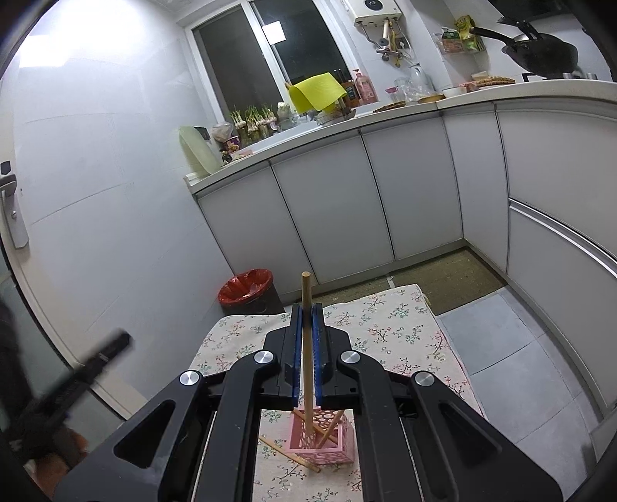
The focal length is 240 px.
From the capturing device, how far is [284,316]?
25.61 inches

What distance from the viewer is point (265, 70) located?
128.1cm

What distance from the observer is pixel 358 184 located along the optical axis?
96.3cm

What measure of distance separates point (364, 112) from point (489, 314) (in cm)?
127.4

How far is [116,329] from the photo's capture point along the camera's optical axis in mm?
452

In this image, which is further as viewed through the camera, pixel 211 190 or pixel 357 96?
pixel 357 96

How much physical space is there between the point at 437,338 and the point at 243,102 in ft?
5.622

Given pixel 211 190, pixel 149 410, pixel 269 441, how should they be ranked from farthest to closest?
pixel 211 190 → pixel 269 441 → pixel 149 410

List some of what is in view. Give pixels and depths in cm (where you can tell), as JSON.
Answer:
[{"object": "pink perforated holder", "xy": [332, 444], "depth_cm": 23.7}, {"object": "flowered tablecloth", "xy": [386, 328], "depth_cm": 48.7}, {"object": "wooden chopstick", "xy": [307, 348]}, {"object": "brown mat", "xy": [444, 278], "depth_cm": 97.3}, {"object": "red-lined bin", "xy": [247, 288]}]

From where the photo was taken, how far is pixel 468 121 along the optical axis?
629 mm

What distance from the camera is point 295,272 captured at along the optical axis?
1157mm

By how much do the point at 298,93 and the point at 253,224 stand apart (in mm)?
700

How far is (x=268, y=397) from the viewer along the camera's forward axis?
0.064 metres

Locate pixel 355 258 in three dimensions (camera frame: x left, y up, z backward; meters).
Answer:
(-0.220, -0.030, -1.117)

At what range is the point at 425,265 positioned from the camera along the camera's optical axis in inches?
44.03

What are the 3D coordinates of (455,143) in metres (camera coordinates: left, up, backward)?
(-0.626, 0.467, -0.800)

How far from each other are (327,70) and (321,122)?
0.486 meters
